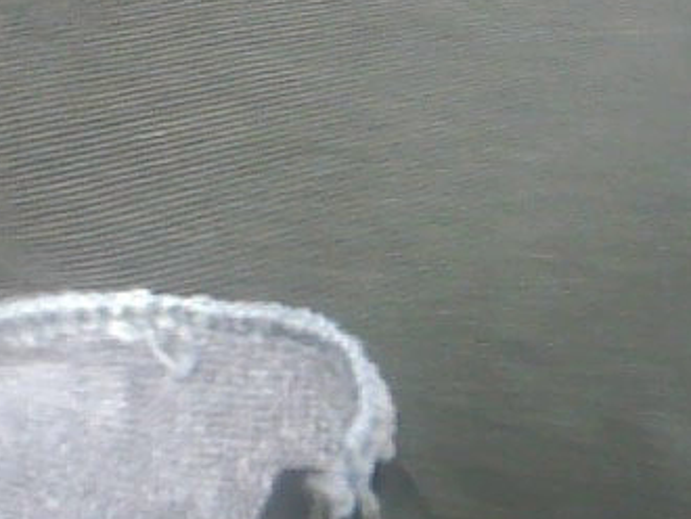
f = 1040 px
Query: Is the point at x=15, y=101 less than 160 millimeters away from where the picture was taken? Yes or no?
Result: no
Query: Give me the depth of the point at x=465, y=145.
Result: 240 millimeters, roughly.
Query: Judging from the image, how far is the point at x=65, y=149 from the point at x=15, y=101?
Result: Just about 15 millimeters.
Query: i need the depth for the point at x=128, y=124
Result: It's roughly 214 millimeters from the lens.
